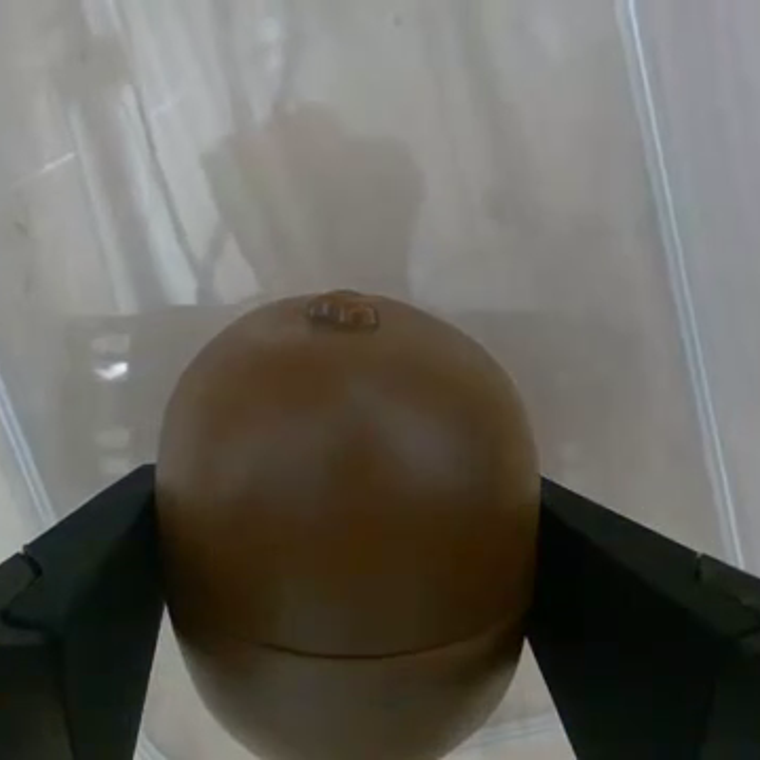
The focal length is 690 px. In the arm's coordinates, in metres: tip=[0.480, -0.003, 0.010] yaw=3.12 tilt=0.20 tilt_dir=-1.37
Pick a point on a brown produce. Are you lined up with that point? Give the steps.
Brown produce: at (349, 463)
Going straight down, the gripper lands at: (349, 506)
Offset right in the image ≈ -0.001 m
Offset up in the image ≈ 0.014 m
Image right, in the arm's axes = (cos(yaw), sin(yaw)) = (cos(3.12), sin(3.12)) = (-1.000, 0.022)
Image up, in the arm's axes = (-sin(yaw), cos(yaw)) = (-0.022, -1.000)
Move = offset right × image right + offset up × image up = -0.001 × (-1.000, 0.022) + 0.014 × (-0.022, -1.000) = (0.001, -0.014) m
Goal = tip + move = (0.480, -0.003) + (0.001, -0.014) = (0.481, -0.017) m
Distance to move = √(0.001² + (-0.014)²) = 0.014 m
Lined up (within 0.02 m)? 0.014 < 0.02, so yes
